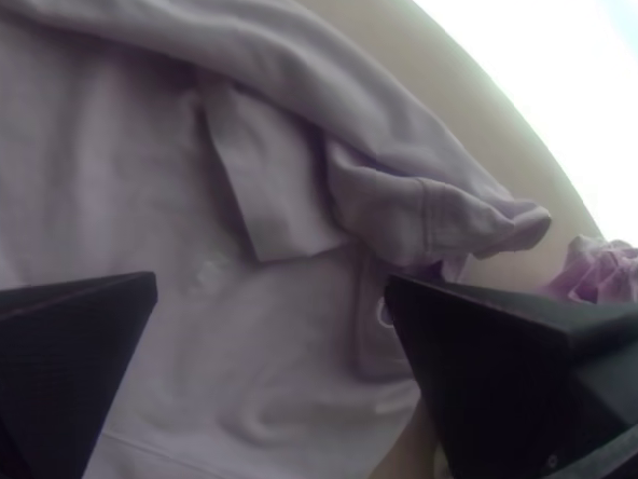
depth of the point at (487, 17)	38.4 cm
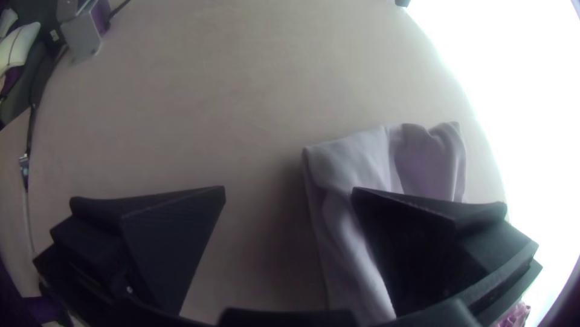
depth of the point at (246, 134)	16.9 cm
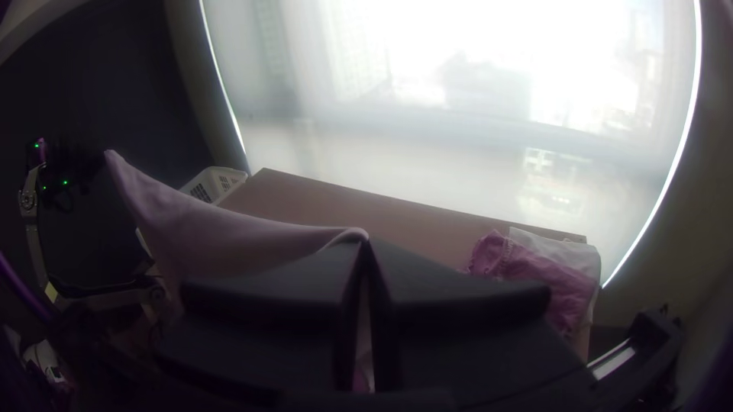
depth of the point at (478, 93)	68.0 cm
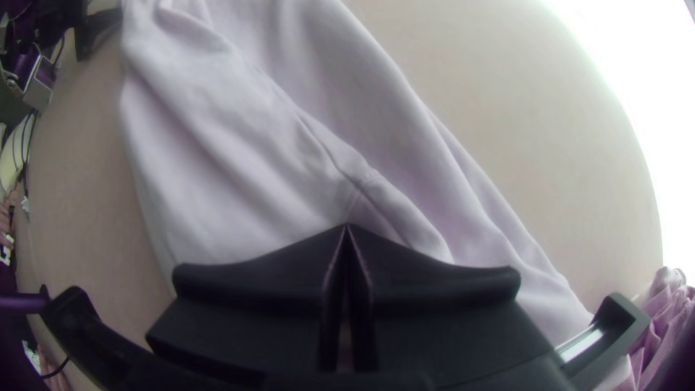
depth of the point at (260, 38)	13.1 cm
